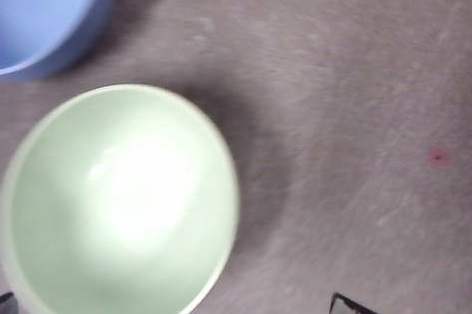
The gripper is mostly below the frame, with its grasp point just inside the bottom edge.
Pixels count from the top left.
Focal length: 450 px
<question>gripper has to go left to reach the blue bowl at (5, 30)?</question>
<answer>yes</answer>
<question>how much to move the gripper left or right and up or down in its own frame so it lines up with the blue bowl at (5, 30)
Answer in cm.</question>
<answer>left by 12.3 centimeters; up by 8.1 centimeters</answer>
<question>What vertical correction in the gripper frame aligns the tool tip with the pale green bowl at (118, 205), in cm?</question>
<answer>down by 2.5 centimeters</answer>
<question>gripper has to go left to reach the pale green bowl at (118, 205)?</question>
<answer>yes</answer>
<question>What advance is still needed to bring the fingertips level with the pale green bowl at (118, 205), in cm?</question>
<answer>15.9 centimeters</answer>
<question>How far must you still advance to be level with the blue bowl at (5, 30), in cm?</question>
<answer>23.9 centimeters</answer>
